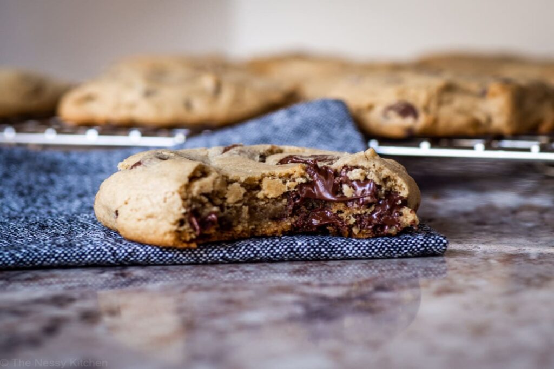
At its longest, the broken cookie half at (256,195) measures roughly 8.2 centimetres.
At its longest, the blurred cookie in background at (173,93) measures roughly 8.6 centimetres.
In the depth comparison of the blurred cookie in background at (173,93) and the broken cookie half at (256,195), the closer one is the broken cookie half.
